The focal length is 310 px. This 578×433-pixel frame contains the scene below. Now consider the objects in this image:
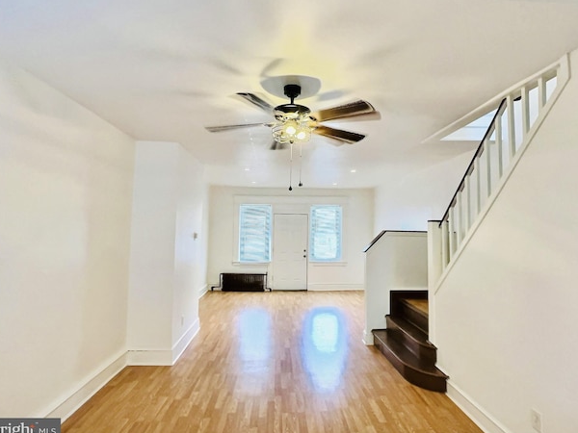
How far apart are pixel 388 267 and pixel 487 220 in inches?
76.9

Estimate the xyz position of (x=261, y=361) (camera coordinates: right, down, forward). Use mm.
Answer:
(-308, 1642, 3592)

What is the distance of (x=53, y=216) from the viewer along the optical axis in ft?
7.62

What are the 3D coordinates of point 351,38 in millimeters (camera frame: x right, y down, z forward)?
(314, -900, 1562)

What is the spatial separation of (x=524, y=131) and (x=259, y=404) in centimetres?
289

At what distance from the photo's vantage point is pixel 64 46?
5.52 ft

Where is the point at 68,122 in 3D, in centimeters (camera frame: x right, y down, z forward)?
(-169, -72, 244)

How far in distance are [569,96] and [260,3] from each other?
1723mm

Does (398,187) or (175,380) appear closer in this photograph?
(175,380)

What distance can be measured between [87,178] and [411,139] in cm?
314

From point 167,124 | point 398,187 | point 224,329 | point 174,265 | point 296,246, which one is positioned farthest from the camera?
point 296,246

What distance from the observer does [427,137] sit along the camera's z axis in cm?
323

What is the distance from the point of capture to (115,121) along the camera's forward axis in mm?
2913

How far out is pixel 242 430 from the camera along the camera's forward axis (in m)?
2.35

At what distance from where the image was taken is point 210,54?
67.9 inches

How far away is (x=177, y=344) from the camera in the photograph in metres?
3.69

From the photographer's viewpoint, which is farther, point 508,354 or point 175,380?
point 175,380

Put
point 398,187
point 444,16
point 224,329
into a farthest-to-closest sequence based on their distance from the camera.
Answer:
point 398,187, point 224,329, point 444,16

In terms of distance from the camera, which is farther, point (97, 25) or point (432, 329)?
point (432, 329)

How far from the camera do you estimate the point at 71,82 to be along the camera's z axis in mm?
2125

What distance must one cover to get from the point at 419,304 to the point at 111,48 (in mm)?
3977

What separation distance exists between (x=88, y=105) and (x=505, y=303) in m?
3.49

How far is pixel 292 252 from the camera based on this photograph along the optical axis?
7690mm
